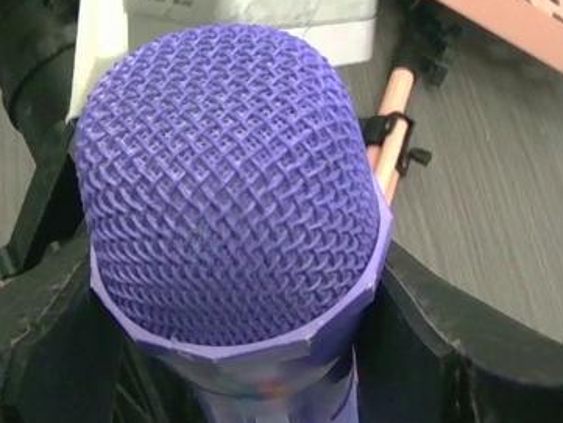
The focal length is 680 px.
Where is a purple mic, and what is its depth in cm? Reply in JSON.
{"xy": [239, 220], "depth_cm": 9.4}
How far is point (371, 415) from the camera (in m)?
0.109
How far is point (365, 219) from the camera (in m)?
0.106
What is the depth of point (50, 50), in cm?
20.3
